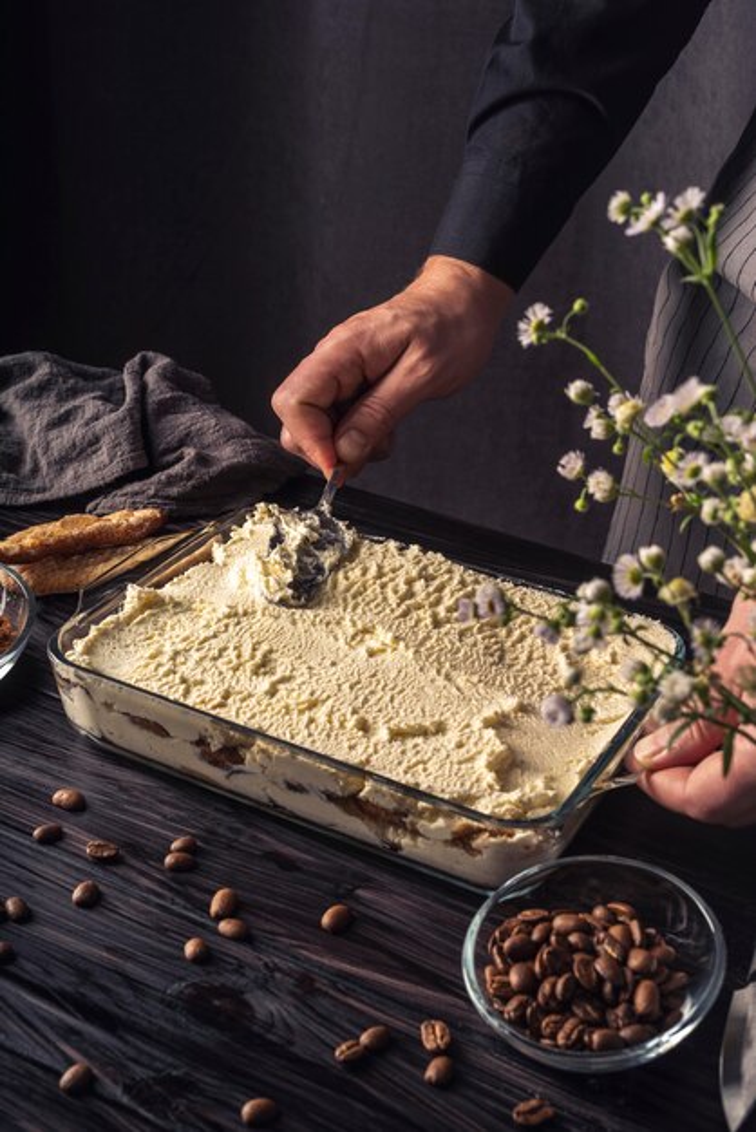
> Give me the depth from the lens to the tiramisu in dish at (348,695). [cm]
approx. 98.8 cm
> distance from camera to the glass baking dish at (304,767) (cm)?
approx. 93.9 cm
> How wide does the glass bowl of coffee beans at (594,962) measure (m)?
approx. 0.106 m
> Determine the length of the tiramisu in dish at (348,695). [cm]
approx. 26.7 cm
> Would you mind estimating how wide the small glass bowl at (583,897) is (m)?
approx. 0.109 m
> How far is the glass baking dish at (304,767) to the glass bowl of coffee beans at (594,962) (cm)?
approx. 16.5 cm
